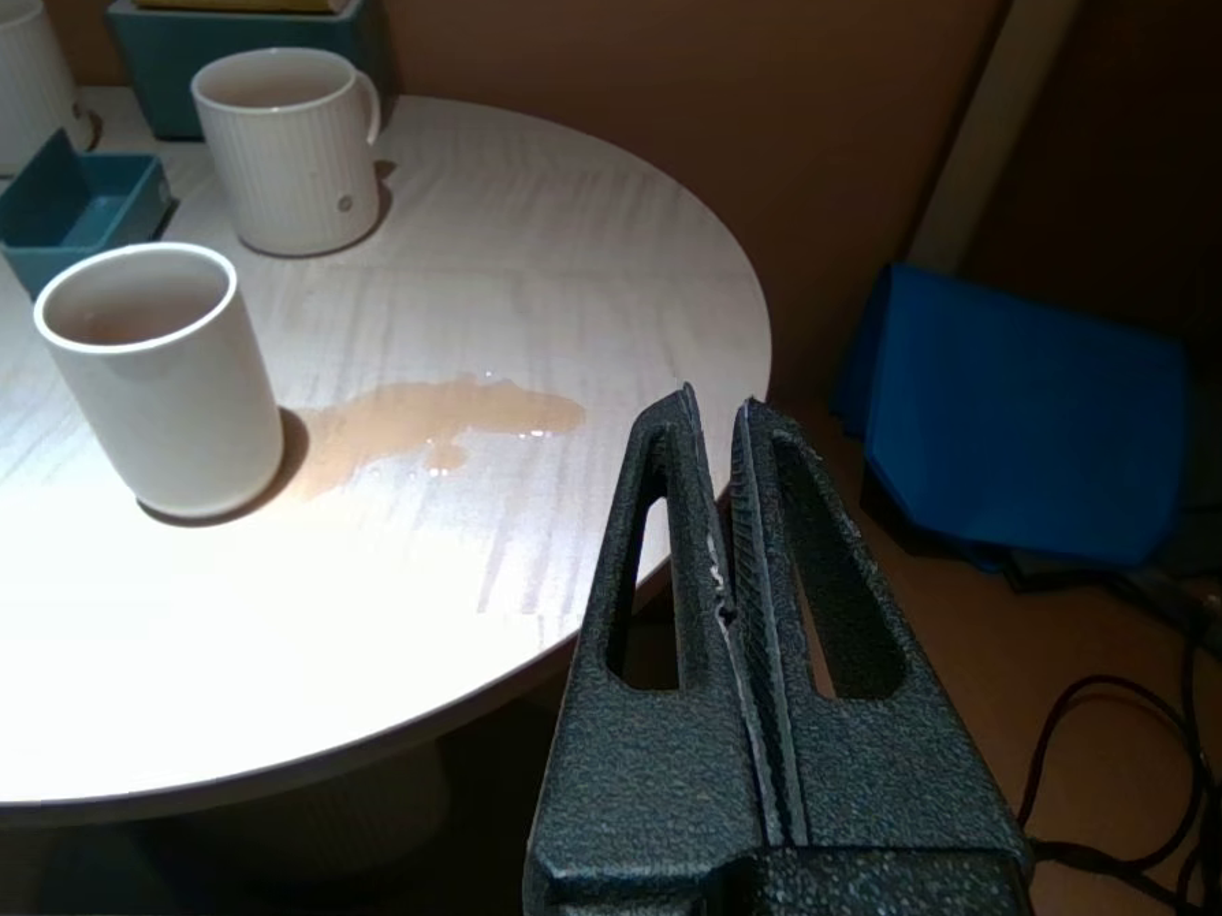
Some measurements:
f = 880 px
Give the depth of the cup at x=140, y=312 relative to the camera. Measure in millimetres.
372 mm.
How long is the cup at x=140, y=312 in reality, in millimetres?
117 mm.
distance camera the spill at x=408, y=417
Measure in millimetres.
440 mm.
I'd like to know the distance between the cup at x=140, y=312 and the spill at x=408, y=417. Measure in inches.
4.9 in.
